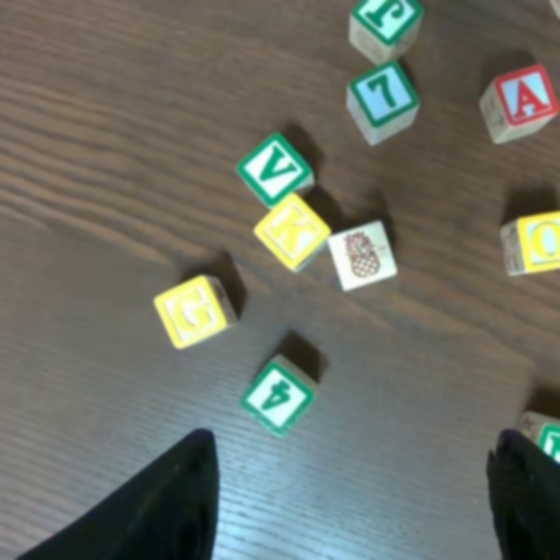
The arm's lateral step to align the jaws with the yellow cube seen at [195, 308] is 81 millimetres to the left.
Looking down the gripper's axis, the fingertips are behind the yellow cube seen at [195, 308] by 160 millimetres.
